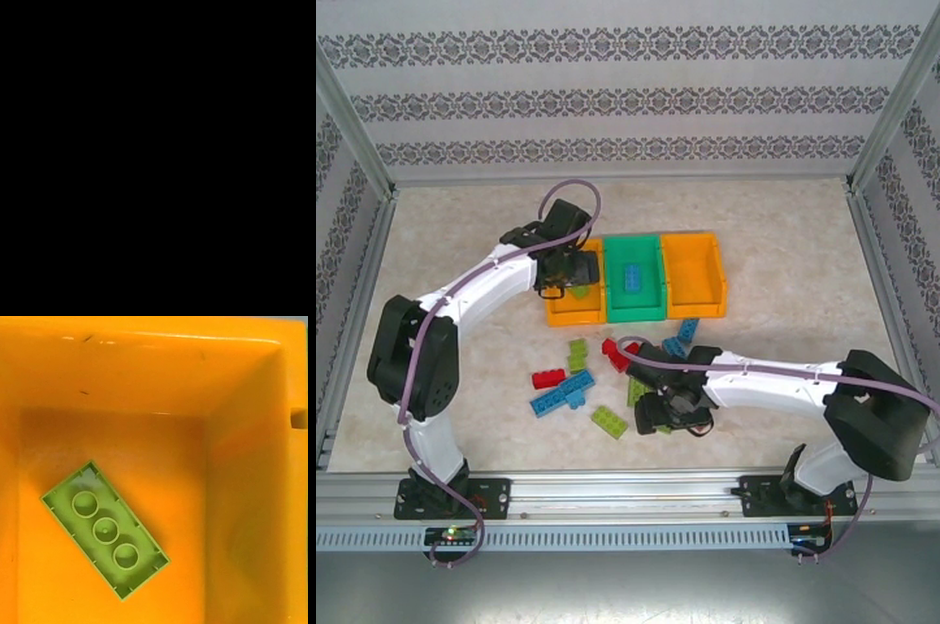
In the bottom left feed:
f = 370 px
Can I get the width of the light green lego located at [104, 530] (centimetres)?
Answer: About 3.1 centimetres
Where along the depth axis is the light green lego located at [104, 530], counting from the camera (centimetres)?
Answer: About 18.3 centimetres
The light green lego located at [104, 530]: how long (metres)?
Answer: About 0.063 metres
